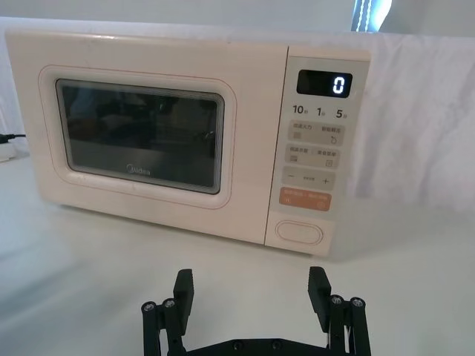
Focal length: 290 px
[request] Longest side of the button @ column 300, row 232 — how long?
[reply] ~0.056 meters.
[request] So how far away from us is the button @ column 300, row 232 in this picture?
[reply] ~0.361 meters.
